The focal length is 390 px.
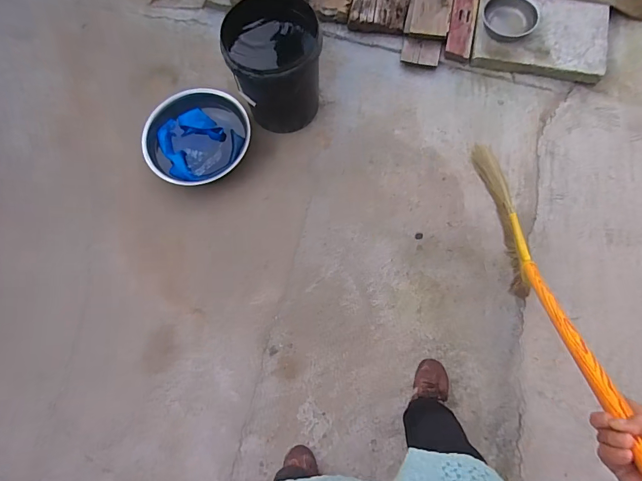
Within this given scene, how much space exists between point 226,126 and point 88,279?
66.9 centimetres

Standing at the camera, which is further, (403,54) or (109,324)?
(403,54)

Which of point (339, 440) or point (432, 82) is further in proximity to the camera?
point (432, 82)

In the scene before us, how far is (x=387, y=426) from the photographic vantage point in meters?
1.131

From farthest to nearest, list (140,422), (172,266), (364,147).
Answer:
(364,147), (172,266), (140,422)

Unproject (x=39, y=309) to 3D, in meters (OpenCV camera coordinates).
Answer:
(-0.865, 0.212, 1.172)

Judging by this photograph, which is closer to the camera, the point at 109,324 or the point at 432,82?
the point at 109,324

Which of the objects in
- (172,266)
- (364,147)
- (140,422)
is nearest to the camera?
(140,422)

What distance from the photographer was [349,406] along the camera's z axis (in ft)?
3.769

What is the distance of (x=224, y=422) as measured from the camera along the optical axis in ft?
3.714

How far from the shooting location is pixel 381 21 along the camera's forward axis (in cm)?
143.9

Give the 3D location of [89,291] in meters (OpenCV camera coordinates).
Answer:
(-0.722, 0.159, 1.190)

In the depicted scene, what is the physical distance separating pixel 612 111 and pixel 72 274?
1.937 meters

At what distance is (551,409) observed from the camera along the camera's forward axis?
112.3cm

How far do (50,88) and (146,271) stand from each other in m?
0.720

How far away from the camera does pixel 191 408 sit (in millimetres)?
1129

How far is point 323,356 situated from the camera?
3.883 ft

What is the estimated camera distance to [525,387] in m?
1.152

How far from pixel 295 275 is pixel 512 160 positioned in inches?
33.82

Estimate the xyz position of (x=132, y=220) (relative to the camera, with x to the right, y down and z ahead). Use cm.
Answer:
(-61.1, -6.6, 124.2)

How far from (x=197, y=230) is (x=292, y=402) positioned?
61.7 cm

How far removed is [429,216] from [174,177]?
33.78 inches

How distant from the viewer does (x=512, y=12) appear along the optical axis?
1452 millimetres
